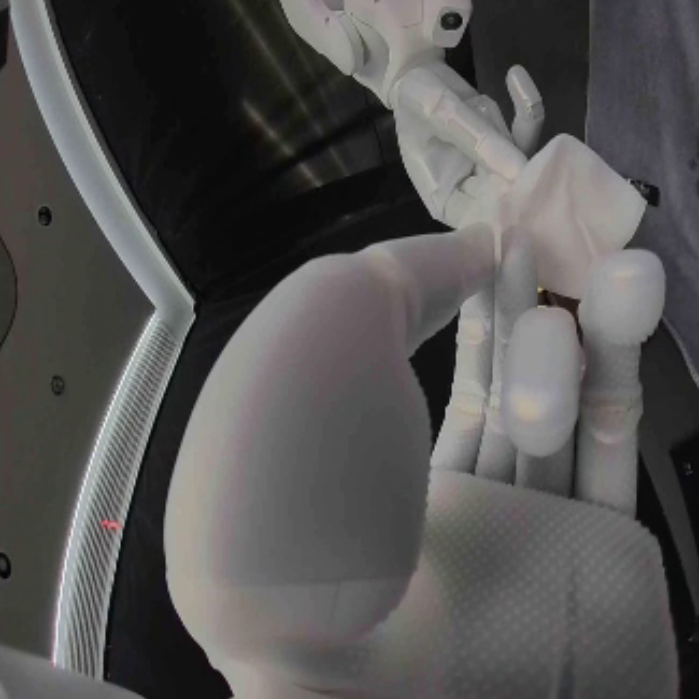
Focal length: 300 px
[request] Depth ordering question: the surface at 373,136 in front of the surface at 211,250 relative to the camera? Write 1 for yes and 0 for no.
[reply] 1
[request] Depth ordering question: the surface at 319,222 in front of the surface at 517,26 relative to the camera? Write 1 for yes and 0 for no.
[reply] 0
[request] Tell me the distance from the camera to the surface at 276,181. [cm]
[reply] Estimated at 100.4cm.
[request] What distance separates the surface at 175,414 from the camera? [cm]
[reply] Estimated at 109.5cm.
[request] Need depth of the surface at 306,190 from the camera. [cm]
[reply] Its depth is about 101.8cm.
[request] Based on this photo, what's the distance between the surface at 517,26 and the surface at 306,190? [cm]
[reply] The distance is about 84.8cm.
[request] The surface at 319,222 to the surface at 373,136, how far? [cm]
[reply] roughly 33.0cm
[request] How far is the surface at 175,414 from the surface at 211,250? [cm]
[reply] Roughly 56.1cm.
